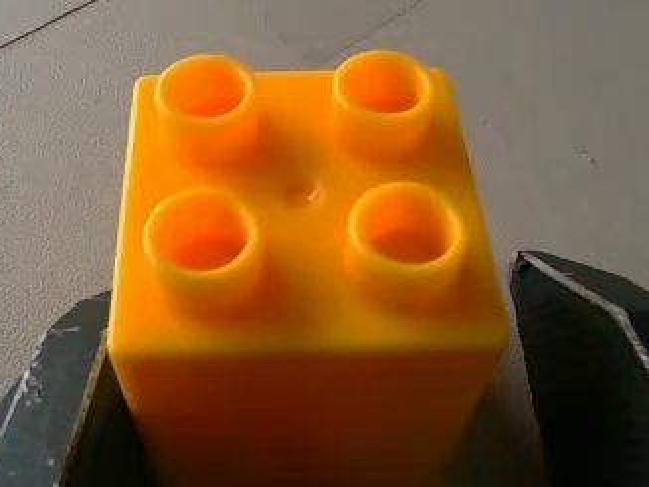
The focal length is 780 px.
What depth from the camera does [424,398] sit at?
0.07m

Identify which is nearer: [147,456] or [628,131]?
[147,456]

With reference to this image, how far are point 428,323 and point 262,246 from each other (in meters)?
0.02

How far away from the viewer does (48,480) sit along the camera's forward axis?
0.196ft

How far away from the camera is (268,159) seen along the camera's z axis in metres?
0.08

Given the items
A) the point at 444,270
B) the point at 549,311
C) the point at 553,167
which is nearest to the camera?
the point at 444,270

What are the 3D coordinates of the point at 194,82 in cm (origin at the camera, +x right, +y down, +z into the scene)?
(-1.4, -1.7, 8.1)

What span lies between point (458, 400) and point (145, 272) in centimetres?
3.1

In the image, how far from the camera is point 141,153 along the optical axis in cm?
7.9

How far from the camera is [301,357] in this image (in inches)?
2.59

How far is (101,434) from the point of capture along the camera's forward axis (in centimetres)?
6.9

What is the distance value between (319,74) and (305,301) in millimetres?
31

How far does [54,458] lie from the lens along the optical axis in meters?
0.06

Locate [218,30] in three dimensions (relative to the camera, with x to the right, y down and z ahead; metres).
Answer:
(-0.019, -0.038, 0.140)

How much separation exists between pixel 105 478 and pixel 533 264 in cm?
5.7

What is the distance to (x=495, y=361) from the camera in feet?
0.22

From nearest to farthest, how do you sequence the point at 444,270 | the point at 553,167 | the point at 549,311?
the point at 444,270, the point at 549,311, the point at 553,167

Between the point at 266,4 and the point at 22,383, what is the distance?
0.313 ft

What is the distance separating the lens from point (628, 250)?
0.11 m

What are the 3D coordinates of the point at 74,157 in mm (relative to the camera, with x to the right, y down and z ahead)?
(-39, -14, 120)

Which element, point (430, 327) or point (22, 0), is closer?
point (430, 327)

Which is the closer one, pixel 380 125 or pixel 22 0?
pixel 380 125

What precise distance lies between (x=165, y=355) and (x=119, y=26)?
0.09m
